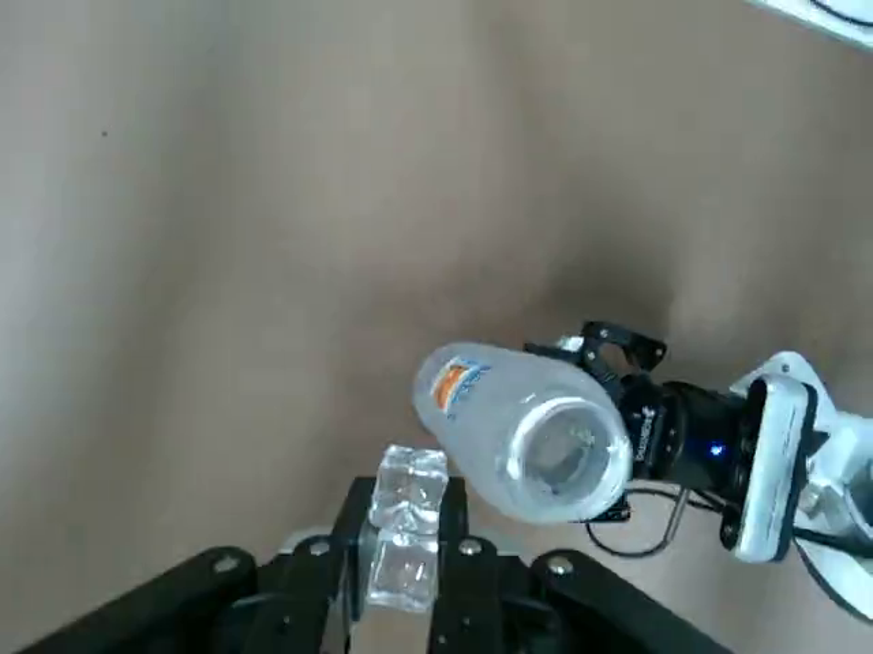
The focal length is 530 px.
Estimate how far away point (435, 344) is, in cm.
47.9
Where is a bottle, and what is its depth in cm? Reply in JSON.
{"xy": [525, 433], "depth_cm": 25.1}
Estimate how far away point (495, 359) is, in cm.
32.8
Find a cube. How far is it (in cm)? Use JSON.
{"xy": [404, 525], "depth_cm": 13.8}
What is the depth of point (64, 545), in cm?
42.7
